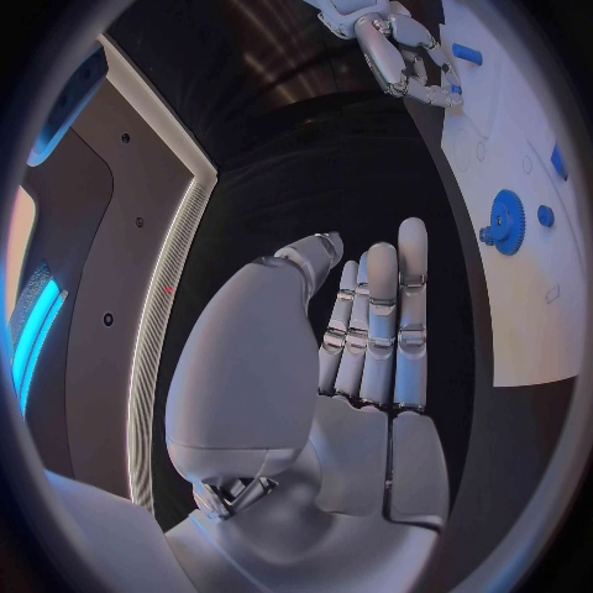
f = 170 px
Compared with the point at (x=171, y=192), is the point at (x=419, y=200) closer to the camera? yes
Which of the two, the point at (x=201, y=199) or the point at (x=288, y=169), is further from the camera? the point at (x=201, y=199)
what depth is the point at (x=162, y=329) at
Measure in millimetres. 1143 millimeters
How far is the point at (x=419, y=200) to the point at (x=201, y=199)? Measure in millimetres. 1825 millimeters
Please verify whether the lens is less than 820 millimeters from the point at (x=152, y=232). no
